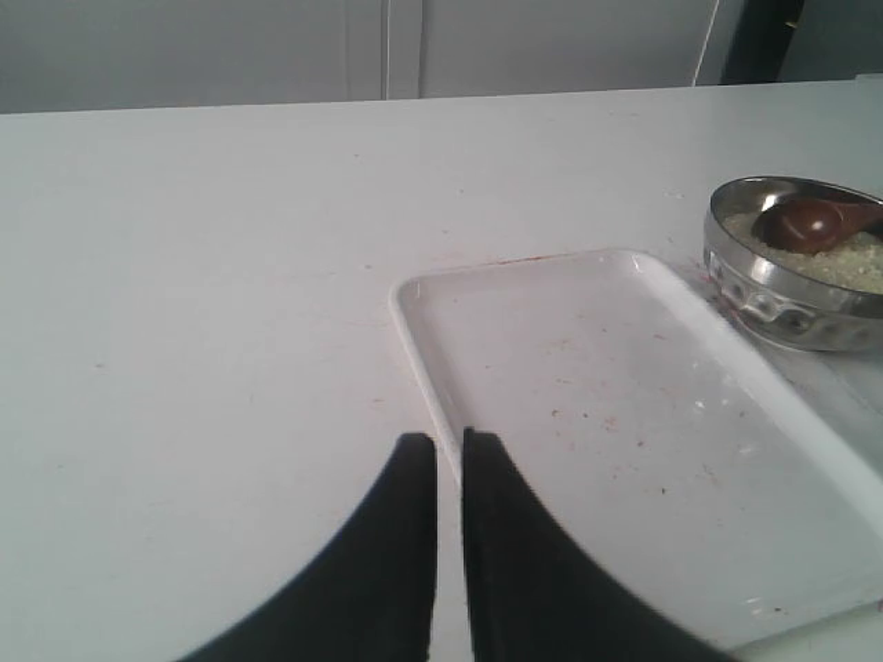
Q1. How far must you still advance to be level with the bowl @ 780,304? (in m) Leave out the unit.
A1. 0.302

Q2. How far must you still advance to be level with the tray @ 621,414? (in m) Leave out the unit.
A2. 0.252

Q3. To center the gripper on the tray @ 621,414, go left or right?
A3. right

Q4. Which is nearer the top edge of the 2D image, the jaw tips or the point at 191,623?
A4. the jaw tips

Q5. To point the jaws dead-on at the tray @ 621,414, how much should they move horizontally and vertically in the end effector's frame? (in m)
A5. 0.106 right and 0.132 down

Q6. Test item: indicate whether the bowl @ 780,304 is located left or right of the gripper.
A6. right

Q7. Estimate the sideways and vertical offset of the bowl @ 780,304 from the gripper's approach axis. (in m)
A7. 0.213 right and 0.082 down

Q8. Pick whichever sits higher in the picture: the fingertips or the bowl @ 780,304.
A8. the bowl @ 780,304

